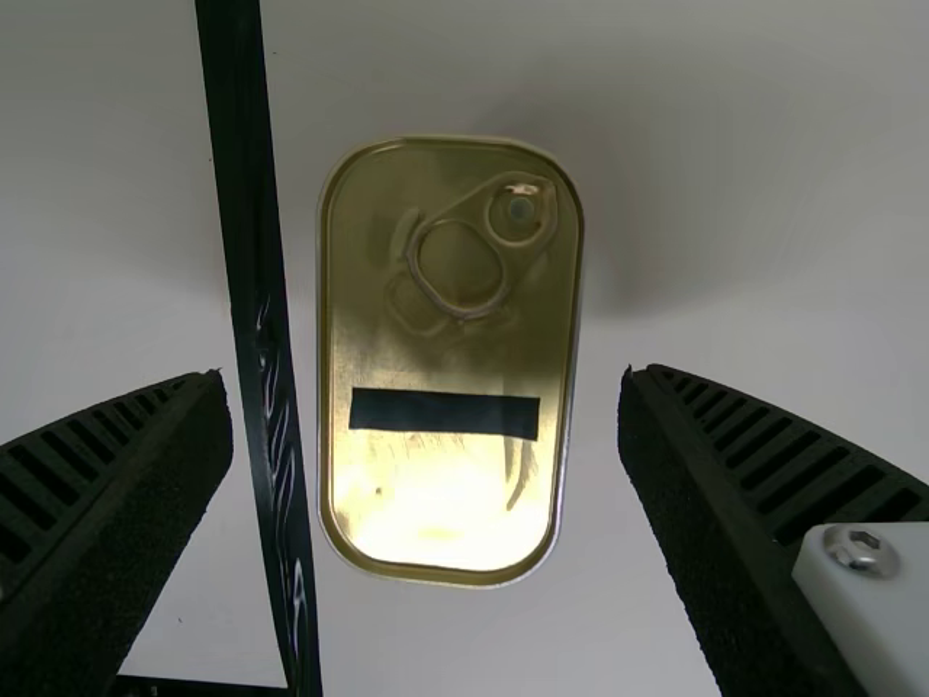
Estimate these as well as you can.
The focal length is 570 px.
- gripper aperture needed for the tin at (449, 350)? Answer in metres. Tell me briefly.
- In reality, the tin at (449, 350) is 0.058 m wide.
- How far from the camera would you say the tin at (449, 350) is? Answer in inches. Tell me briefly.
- Measured from the camera, the tin at (449, 350) is 5.0 in away.
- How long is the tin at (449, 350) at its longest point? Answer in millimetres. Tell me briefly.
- The physical length of the tin at (449, 350) comes to roughly 101 mm.
